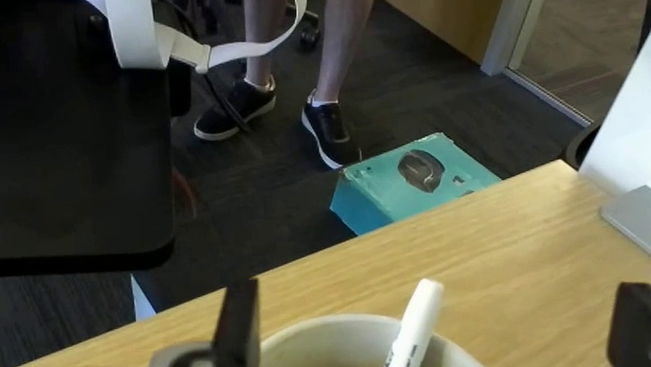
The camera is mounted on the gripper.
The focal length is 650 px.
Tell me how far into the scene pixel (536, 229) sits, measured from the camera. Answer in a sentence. It's 44.3 centimeters away.
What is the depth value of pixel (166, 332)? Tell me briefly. Around 33.3 centimeters.
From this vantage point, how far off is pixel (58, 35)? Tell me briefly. Maybe 53.2 centimeters.
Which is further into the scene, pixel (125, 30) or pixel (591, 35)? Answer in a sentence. I think pixel (591, 35).
